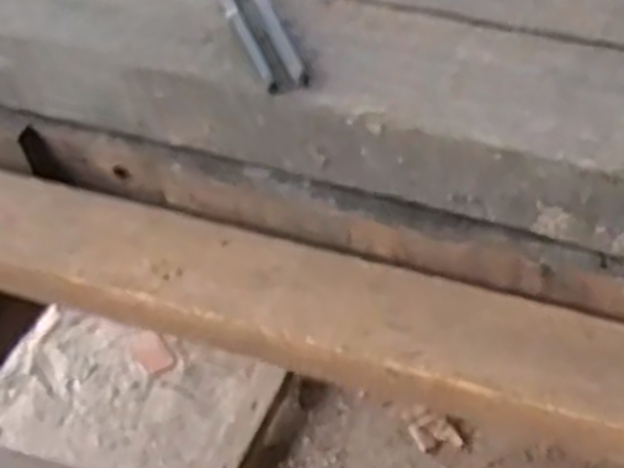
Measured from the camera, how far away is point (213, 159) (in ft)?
2.764

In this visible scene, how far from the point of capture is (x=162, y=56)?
0.821 meters

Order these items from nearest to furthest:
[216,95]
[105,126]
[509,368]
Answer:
[509,368] < [216,95] < [105,126]

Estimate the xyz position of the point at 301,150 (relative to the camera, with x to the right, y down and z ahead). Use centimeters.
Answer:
(-0.8, -6.7, 79.9)

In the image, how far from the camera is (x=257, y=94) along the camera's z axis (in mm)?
784

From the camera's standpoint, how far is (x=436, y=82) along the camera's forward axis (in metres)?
0.752

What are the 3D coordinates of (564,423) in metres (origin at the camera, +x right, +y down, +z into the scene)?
(0.181, 0.136, 0.672)

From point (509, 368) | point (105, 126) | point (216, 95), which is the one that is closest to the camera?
point (509, 368)

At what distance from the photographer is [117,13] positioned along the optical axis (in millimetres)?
867

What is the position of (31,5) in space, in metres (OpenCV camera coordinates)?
(-0.245, -0.201, 0.898)

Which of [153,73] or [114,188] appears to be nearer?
[153,73]

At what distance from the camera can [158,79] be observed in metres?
0.818

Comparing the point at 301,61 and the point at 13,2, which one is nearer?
the point at 301,61

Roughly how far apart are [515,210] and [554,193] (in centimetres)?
4.0

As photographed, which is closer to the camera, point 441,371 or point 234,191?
point 441,371

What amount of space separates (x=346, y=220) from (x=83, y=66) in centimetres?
26.0

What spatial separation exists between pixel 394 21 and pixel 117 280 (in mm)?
315

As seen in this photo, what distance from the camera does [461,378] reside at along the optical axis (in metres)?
0.711

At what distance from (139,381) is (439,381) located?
116.3 cm

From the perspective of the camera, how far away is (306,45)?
31.87 inches

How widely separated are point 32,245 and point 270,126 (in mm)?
231

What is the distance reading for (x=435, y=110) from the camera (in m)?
0.727

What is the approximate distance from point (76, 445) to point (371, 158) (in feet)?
3.572
